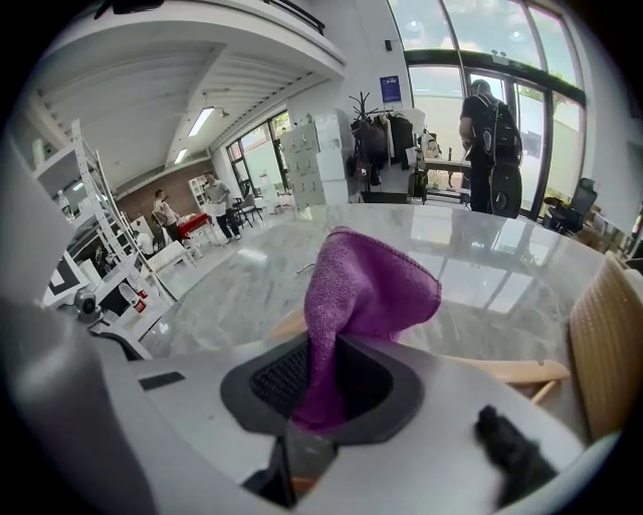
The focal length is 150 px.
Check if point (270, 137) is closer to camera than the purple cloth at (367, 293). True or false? false
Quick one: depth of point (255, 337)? 14.4 cm
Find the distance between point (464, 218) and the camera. 27.8 cm
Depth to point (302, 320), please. 14.5 cm
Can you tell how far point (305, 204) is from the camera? 335.9 cm
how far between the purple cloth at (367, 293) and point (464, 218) 36.5 cm
